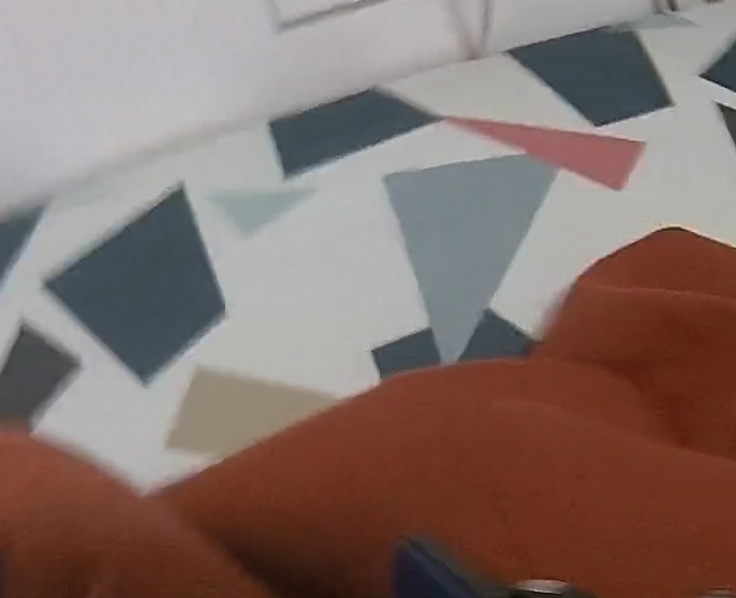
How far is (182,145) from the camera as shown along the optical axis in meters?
0.536

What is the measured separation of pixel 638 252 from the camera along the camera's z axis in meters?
0.385

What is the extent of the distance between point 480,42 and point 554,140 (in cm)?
13.1

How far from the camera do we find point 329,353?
0.375 meters

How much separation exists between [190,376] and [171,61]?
235mm

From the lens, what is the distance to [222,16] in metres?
0.496

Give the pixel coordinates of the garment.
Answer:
(608, 464)

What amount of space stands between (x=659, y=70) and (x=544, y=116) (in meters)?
0.105

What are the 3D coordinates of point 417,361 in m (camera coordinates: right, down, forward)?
(0.023, 0.028, 0.362)

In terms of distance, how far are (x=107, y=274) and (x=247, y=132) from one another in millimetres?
149

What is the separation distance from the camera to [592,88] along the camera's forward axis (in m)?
0.511

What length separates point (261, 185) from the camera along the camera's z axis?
0.487 metres

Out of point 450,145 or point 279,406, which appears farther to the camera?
point 450,145

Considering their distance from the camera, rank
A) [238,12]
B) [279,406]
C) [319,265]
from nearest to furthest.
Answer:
1. [279,406]
2. [319,265]
3. [238,12]

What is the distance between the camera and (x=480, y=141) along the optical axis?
484mm

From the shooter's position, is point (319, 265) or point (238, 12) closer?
point (319, 265)

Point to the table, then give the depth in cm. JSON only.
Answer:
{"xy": [126, 292], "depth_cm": 43.1}

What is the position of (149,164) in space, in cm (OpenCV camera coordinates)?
(-14.6, -9.2, 52.6)

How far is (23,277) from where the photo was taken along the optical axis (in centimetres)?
45.7
